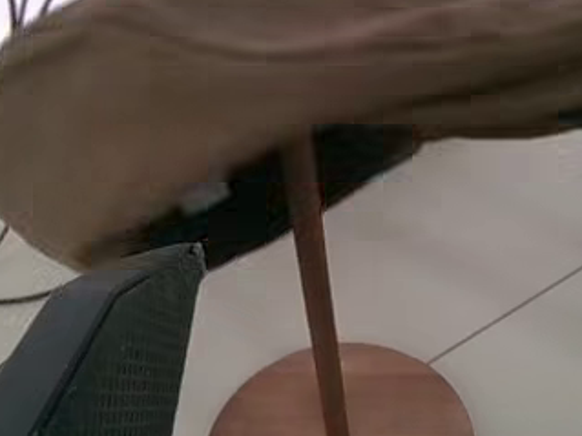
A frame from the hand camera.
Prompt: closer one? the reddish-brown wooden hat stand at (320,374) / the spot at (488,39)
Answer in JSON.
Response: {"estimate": "spot at (488,39)"}

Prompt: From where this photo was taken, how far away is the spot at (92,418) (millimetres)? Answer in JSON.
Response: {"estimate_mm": 71}

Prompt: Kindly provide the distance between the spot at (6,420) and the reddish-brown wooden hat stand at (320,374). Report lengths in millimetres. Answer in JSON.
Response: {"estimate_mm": 278}

